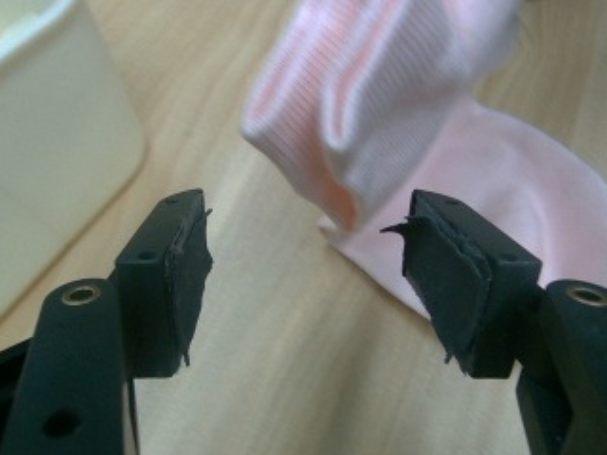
Query: Along the viewing direction, how far away is the spot at pixel <386, 378>?
Result: The spot at pixel <386, 378> sits about 13.2 centimeters away.
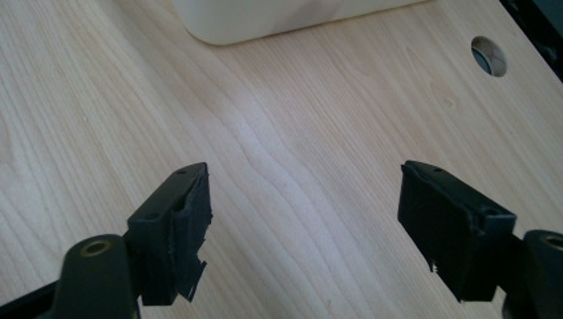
Query: Along the viewing direction, how far away is the spot at pixel <185, 108>?
Result: The spot at pixel <185, 108> sits about 17.9 centimeters away.
